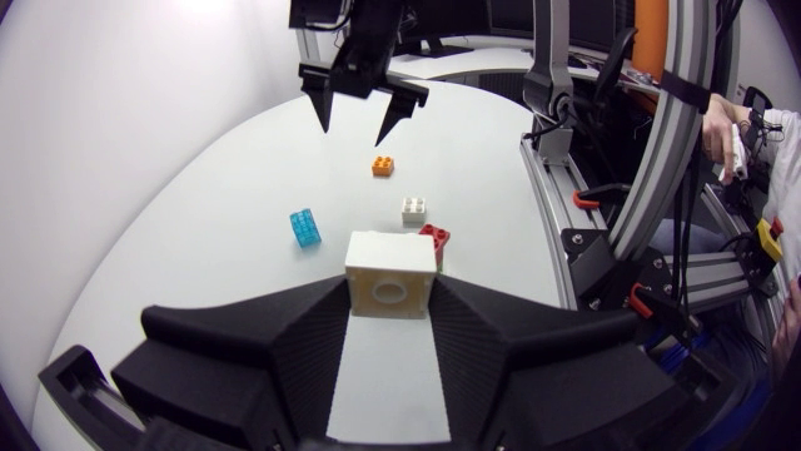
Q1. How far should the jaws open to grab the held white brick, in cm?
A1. 3.0 cm

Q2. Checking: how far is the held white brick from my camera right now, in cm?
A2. 9.4 cm

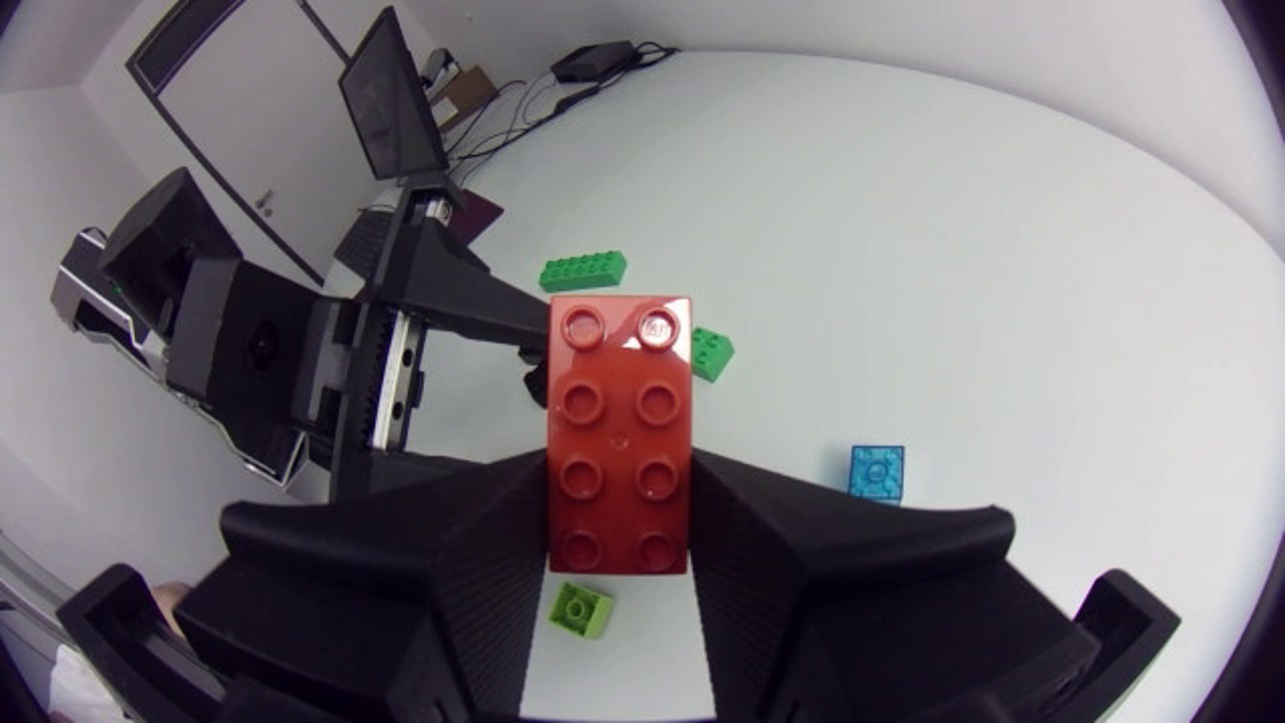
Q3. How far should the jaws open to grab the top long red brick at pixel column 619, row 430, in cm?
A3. 3.1 cm

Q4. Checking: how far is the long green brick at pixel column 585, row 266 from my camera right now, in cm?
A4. 46.9 cm

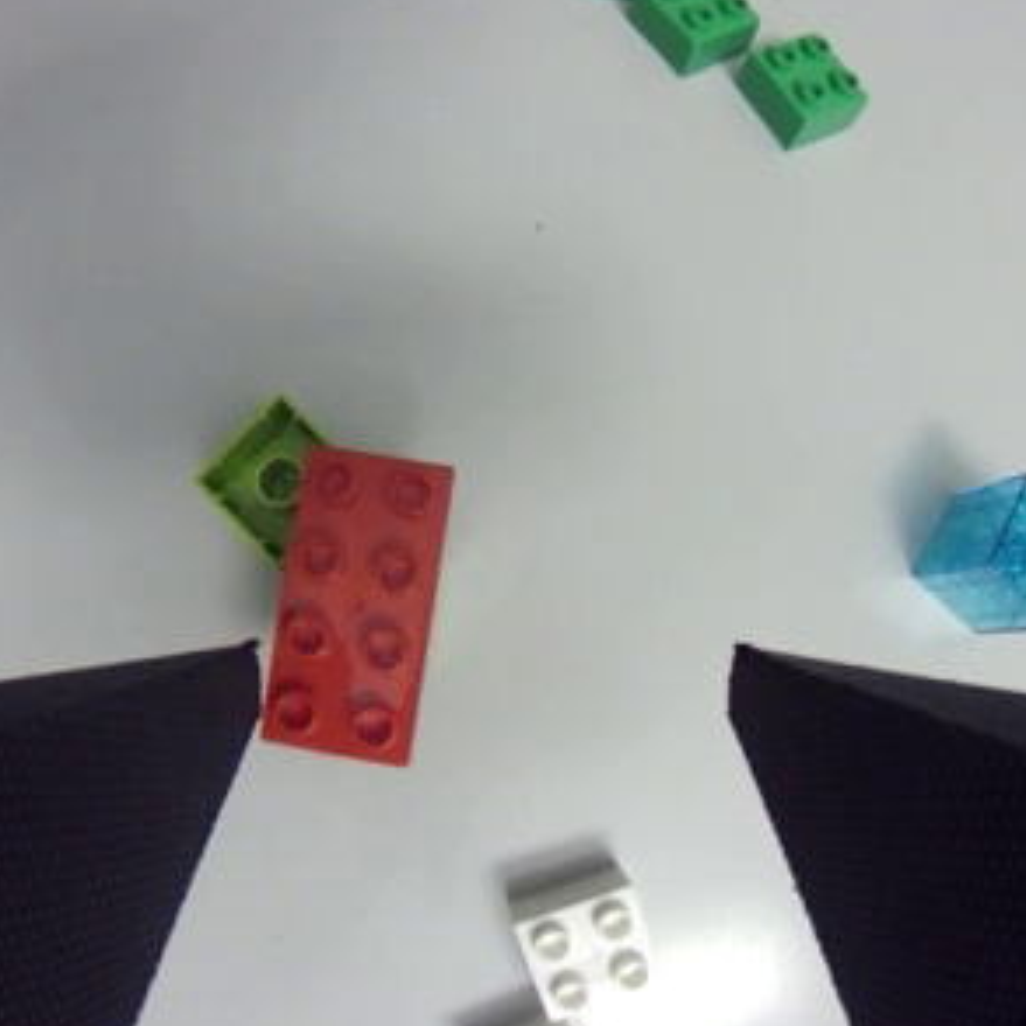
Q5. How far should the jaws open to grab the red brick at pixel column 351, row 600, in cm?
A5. 3.2 cm

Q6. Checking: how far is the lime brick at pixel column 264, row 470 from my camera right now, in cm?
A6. 19.0 cm

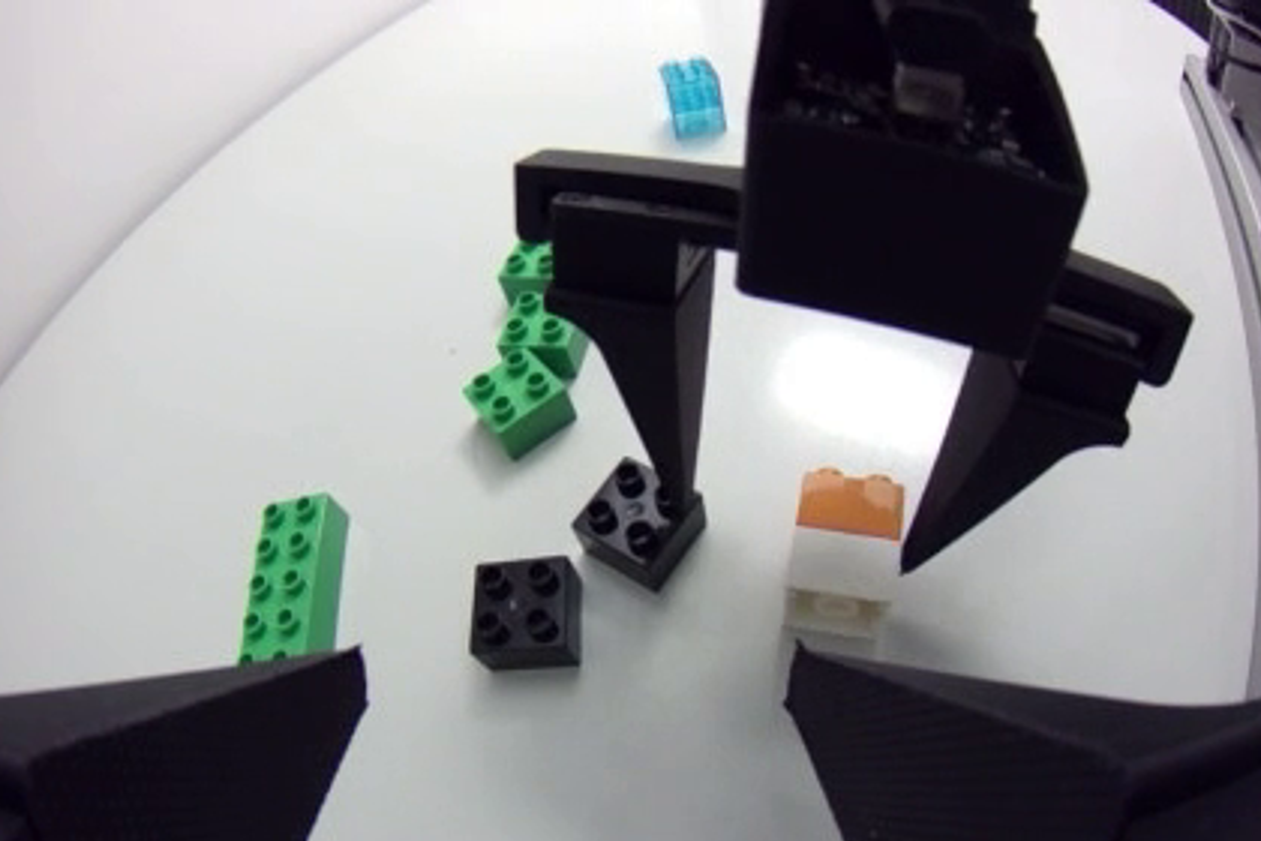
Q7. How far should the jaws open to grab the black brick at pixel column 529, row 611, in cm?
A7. 3.4 cm

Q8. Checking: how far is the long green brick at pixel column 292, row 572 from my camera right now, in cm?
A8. 23.8 cm

